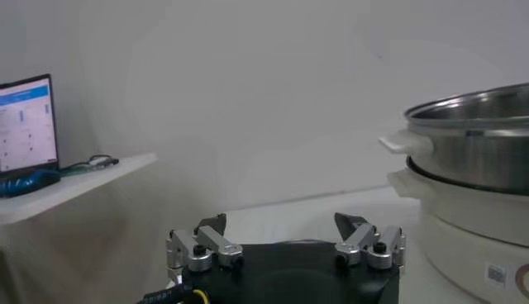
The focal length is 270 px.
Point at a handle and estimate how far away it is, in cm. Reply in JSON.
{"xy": [405, 141], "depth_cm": 34.1}
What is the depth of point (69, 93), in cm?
76.7
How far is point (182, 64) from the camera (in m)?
0.71
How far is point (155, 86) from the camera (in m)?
0.73
